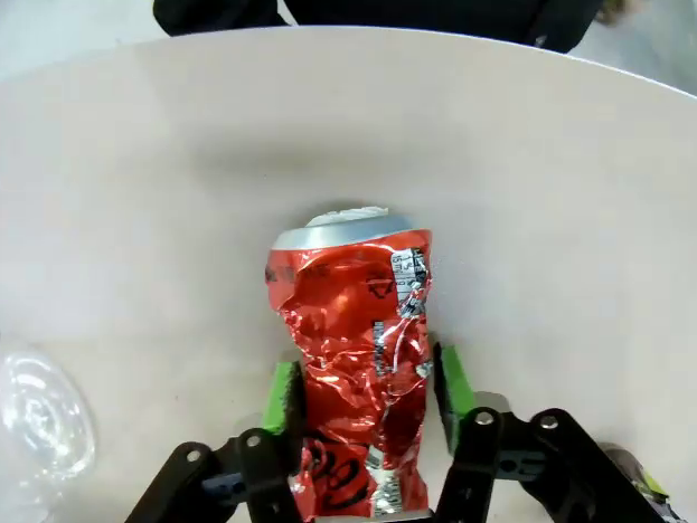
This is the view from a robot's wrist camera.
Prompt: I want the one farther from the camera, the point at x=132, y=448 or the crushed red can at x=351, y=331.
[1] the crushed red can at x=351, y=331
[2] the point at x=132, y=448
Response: [2] the point at x=132, y=448

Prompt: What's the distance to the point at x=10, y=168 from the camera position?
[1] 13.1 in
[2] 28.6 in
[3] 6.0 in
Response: [3] 6.0 in

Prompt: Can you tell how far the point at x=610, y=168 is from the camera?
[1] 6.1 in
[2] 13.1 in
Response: [1] 6.1 in

